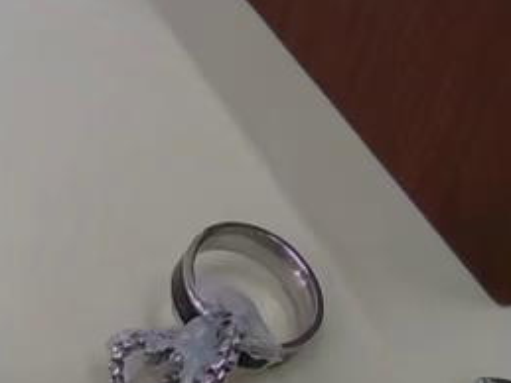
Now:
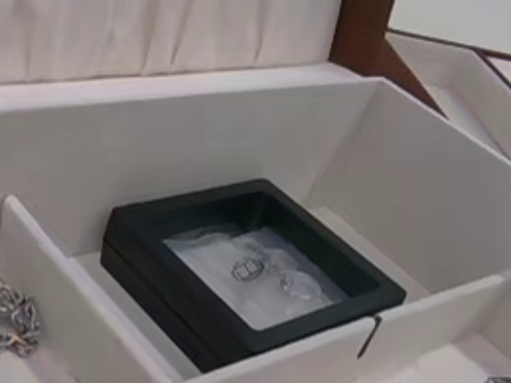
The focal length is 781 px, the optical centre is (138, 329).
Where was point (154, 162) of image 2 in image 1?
out of view
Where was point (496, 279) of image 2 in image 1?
out of view
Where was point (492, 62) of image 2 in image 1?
out of view
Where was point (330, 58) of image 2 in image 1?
out of view
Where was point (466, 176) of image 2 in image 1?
out of view
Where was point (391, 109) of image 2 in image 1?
out of view
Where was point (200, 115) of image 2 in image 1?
out of view
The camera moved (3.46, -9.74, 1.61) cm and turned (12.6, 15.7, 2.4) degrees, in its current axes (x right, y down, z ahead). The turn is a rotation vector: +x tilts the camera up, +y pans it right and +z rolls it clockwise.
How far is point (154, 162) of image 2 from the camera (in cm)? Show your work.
Match in image 1: out of view, so can't triangulate
Estimated depth ~ 23.9 cm
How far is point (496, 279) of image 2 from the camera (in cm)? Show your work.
Match in image 1: out of view, so can't triangulate
Estimated depth ~ 24.4 cm
